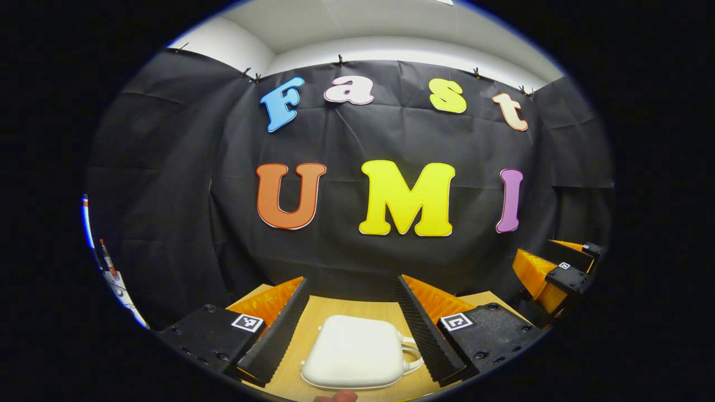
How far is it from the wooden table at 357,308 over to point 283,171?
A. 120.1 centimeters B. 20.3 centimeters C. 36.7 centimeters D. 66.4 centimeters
D.
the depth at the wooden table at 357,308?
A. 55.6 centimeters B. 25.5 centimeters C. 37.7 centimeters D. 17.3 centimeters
A.
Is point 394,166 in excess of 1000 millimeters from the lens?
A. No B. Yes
A.
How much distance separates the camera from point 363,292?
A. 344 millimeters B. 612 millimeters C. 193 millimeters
B.
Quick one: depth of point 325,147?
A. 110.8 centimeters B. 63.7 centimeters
B.
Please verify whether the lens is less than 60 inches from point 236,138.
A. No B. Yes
B.
